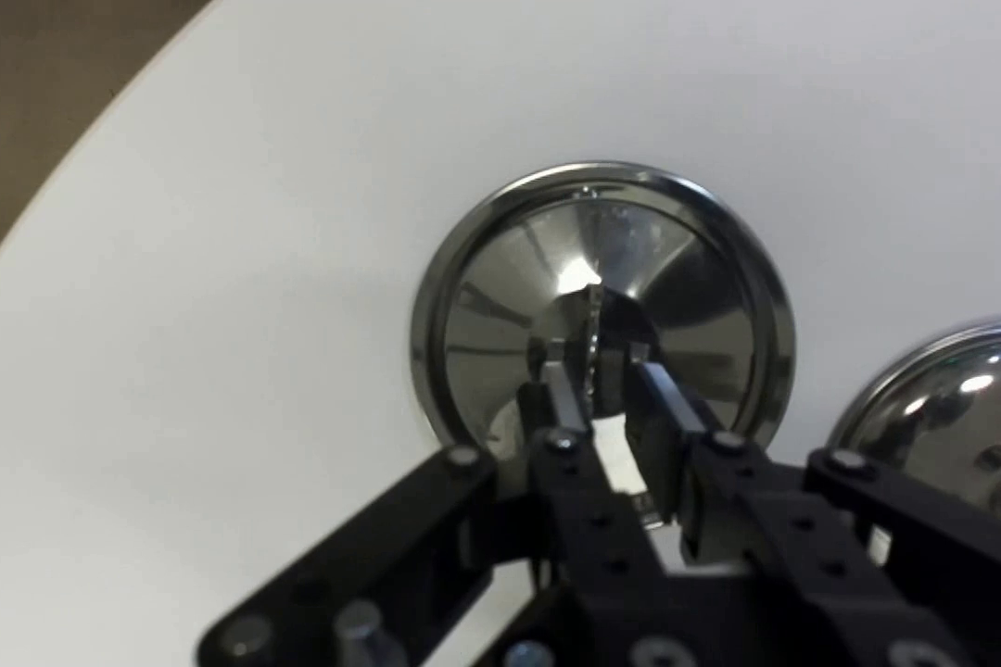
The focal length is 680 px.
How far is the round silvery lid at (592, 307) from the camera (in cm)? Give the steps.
Actual size ~ 9.8 cm
Edges: (412, 316), (786, 298)
Size in the image = sqrt((786 - 412)**2 + (316 - 298)**2) = 374 px
Distance from the camera = focal length * actual size / size in the image = 680 * 9.8 / 374 = 17.8 cm
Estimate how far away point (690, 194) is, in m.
0.172
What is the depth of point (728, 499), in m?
0.106
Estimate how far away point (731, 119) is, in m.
0.174
